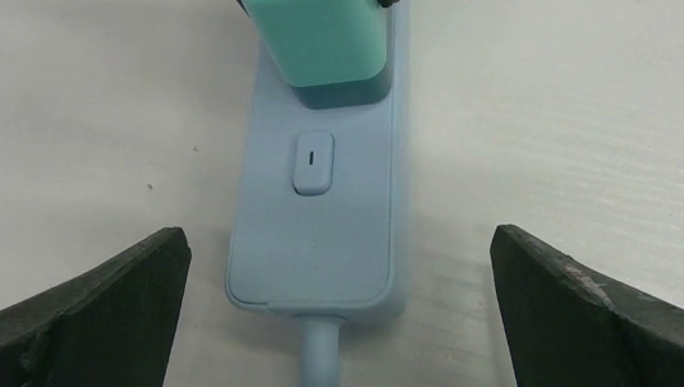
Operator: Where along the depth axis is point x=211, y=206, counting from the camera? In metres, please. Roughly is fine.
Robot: 0.19 m
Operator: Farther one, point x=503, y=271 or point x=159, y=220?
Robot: point x=159, y=220
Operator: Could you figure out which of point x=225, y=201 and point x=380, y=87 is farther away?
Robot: point x=225, y=201
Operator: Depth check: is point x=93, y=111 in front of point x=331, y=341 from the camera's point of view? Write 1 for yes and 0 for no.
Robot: 0
